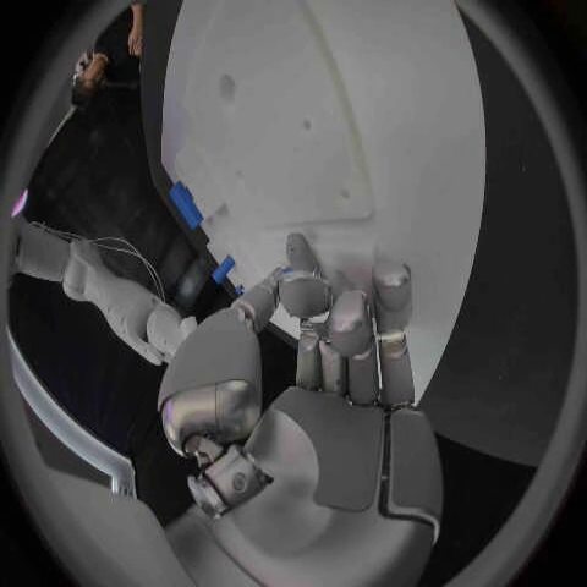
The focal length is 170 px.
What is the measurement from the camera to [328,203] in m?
0.079

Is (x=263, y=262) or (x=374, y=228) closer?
(x=374, y=228)

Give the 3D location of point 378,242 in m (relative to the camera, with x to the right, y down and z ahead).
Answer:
(0.044, -0.022, 0.081)

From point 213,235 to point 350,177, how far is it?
261 mm

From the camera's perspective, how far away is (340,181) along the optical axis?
2.62 inches

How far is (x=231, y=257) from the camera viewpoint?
225 millimetres

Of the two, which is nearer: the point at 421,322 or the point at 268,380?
the point at 421,322

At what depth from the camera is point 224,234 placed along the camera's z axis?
21.9cm

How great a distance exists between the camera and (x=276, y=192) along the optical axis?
97 mm

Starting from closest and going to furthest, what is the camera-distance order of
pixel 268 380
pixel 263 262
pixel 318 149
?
pixel 318 149
pixel 263 262
pixel 268 380

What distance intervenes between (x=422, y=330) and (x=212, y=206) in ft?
0.693

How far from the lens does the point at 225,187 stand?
0.448ft

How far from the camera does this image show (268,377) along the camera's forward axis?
0.800 metres

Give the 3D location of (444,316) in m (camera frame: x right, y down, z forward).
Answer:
(0.088, 0.010, 0.075)

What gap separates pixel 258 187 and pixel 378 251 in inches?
3.33

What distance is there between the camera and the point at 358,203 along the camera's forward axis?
0.068 meters

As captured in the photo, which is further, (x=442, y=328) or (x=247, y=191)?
(x=247, y=191)

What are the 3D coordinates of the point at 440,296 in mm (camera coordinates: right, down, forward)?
(80, 1, 71)

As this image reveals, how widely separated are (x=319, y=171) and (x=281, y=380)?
0.795 meters

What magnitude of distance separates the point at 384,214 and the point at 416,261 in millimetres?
26

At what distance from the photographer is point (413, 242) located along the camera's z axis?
67 millimetres

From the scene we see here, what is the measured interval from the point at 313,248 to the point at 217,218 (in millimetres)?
160

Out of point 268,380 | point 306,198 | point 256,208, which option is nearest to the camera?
point 306,198
